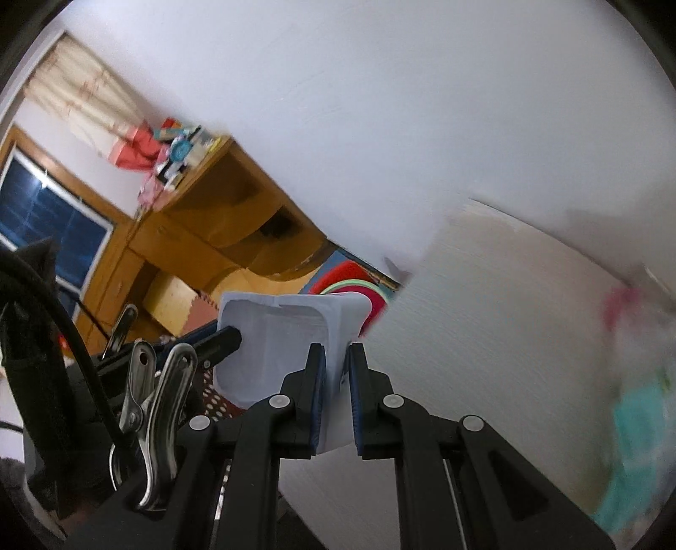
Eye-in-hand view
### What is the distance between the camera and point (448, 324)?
About 220mm from the camera.

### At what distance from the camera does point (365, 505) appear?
Looks like 177mm.

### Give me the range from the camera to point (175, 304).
That's 1782mm.

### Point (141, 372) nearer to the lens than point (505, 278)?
yes

